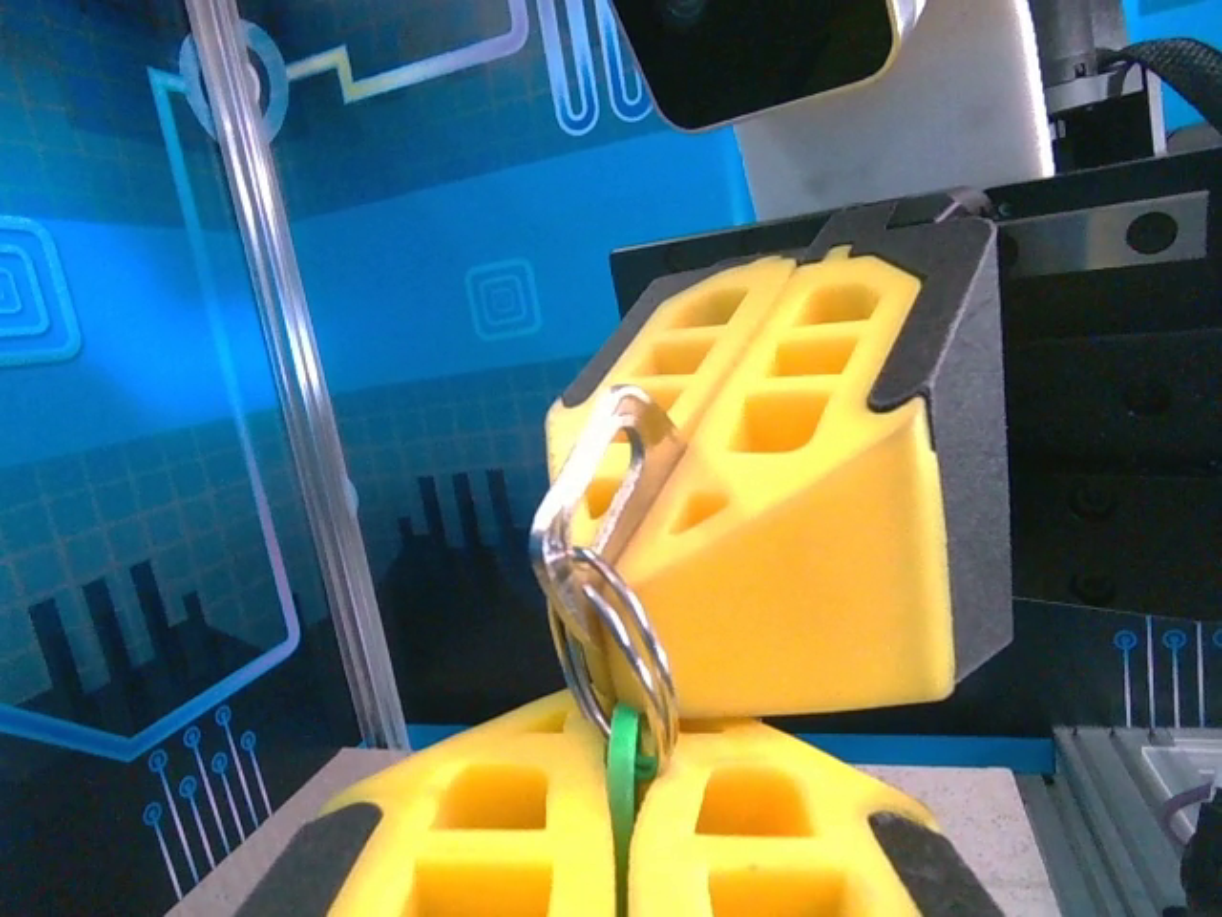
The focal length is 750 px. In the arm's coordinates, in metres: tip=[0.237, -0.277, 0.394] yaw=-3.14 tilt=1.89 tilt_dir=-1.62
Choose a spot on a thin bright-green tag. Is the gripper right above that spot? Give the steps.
Thin bright-green tag: pixel (625, 747)
Spot straight below the gripper: (620, 730)
Error right in the image ≈ 0.002 m
Error up in the image ≈ -0.021 m
Image right, in the arm's axes = (cos(yaw), sin(yaw)) = (cos(-3.14), sin(-3.14)) = (-1.000, -0.002)
Image up, in the arm's axes = (-sin(yaw), cos(yaw)) = (0.002, -1.000)
Move = error right × image right + error up × image up = 0.002 × (-1.000, -0.002) + (-0.021) × (0.002, -1.000) = (-0.002, 0.021) m
Target = tip + move = (0.237, -0.277) + (-0.002, 0.021) = (0.235, -0.256) m
Distance to move = √((-0.002)² + 0.021²) = 0.021 m
Lined up (within 0.02 m)? 0.021 ≥ 0.02, so no
